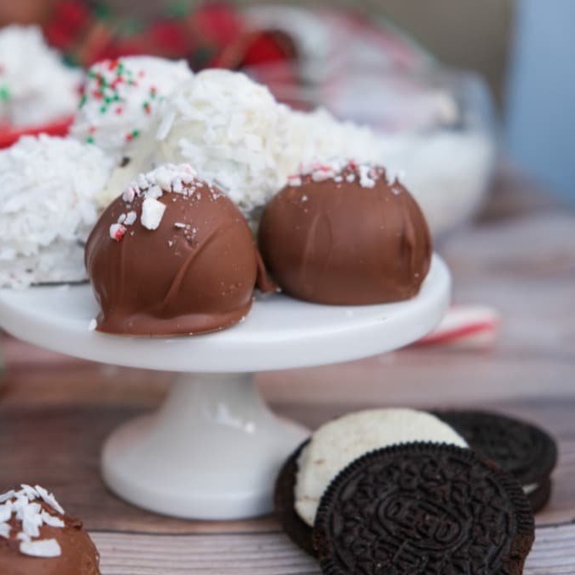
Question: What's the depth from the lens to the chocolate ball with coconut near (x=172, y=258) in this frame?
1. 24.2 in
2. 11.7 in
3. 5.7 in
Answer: 2

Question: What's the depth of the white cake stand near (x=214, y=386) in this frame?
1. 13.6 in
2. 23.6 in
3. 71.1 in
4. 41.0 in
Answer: 1

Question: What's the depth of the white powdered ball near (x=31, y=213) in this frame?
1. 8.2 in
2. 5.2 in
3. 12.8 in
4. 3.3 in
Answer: 3

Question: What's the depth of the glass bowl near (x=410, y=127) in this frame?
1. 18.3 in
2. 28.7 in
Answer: 1

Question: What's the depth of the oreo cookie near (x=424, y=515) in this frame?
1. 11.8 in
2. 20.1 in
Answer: 1

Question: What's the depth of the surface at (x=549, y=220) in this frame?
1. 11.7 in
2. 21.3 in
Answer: 2

